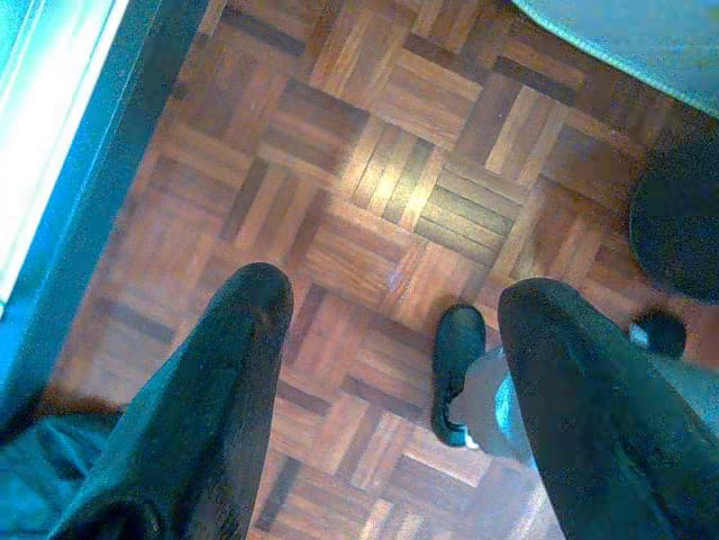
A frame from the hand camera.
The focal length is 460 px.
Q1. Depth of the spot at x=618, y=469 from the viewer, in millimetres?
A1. ~61 millimetres.

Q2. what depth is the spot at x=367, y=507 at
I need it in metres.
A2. ~0.676 metres.

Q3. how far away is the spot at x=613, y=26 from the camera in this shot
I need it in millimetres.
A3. ~561 millimetres.

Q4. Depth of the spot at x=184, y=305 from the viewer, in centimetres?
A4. ~65.5 centimetres.

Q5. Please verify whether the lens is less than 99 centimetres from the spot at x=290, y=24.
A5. Yep.

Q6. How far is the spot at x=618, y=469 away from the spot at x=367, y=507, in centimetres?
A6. ~69.6 centimetres.

